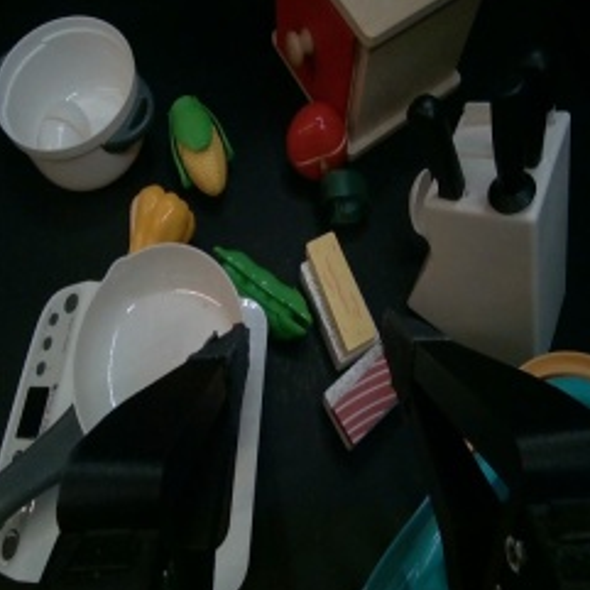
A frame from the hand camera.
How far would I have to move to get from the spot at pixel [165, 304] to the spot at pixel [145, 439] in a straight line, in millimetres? 208 mm
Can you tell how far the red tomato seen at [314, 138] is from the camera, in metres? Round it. 0.33 m
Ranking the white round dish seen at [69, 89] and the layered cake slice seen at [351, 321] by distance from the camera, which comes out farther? the white round dish
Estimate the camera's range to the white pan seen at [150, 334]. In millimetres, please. 268 mm
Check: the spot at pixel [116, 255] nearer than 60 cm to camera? yes
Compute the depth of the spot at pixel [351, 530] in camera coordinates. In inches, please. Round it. 10 in
